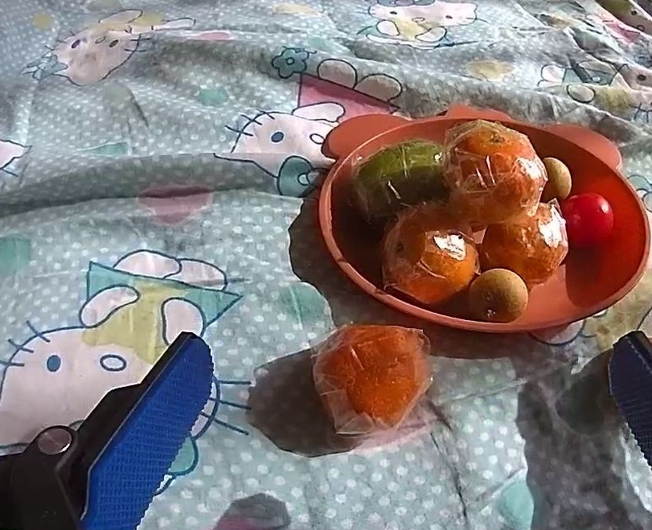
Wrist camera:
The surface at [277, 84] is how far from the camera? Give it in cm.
27.3 centimetres.
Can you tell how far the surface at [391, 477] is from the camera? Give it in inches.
The camera is 6.4 inches from the surface at [391, 477].
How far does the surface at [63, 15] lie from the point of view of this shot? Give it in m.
It's roughly 0.329 metres from the lens.
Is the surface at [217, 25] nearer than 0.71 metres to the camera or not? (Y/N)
Y
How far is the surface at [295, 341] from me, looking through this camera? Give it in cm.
19.2 centimetres or so.
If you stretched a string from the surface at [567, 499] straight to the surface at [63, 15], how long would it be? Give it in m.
Looks like 0.454 metres.
